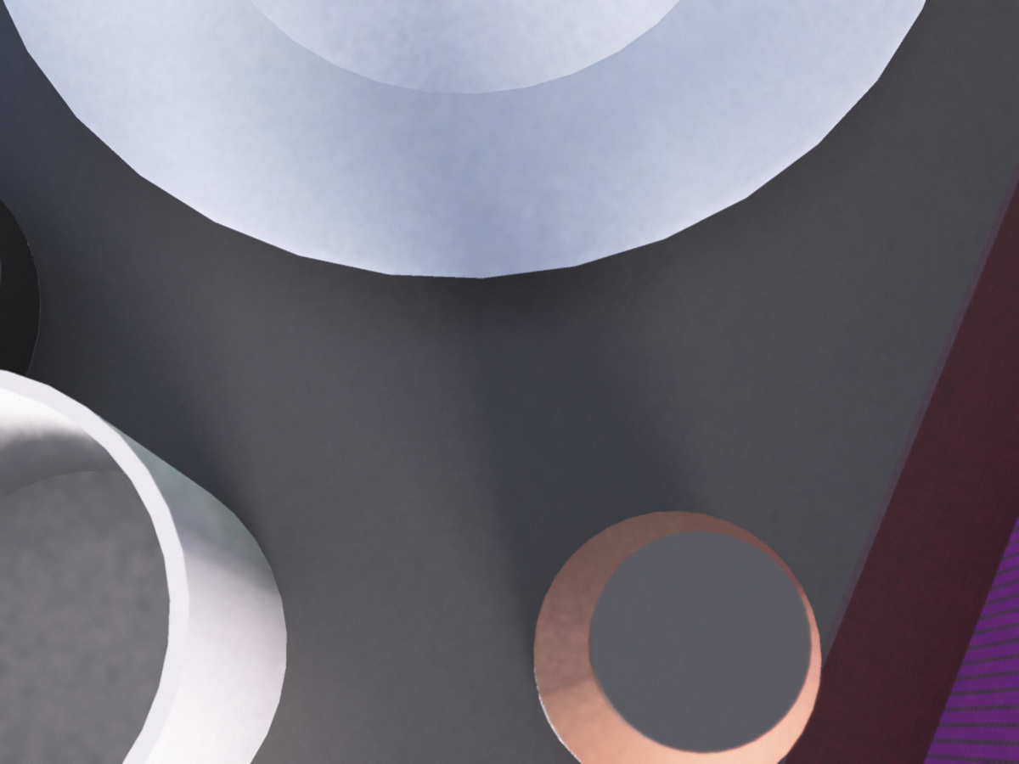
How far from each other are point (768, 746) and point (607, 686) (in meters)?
0.039

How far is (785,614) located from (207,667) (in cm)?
10.2

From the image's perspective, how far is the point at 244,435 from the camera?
1.116ft

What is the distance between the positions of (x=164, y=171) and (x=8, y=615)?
10.3 cm

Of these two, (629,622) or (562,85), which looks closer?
(629,622)

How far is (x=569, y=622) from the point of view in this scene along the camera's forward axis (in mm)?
231

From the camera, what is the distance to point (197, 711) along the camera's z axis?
254 millimetres

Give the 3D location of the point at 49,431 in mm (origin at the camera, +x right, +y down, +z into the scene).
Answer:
(-88, 10, 289)

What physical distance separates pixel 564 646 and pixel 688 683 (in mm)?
32

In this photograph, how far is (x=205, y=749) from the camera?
0.272m

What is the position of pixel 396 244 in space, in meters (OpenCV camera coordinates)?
(-0.025, -0.030, 0.330)

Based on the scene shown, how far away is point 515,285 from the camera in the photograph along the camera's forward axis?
0.346m

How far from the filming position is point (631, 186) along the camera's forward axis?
335 mm

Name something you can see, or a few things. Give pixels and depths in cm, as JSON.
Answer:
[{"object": "bottle", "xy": [677, 646], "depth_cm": 20.5}]

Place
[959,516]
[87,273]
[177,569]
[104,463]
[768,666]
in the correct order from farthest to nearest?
1. [959,516]
2. [87,273]
3. [104,463]
4. [177,569]
5. [768,666]

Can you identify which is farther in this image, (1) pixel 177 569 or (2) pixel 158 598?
(2) pixel 158 598

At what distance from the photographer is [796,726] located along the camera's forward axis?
0.235m

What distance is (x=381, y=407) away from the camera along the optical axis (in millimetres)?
341
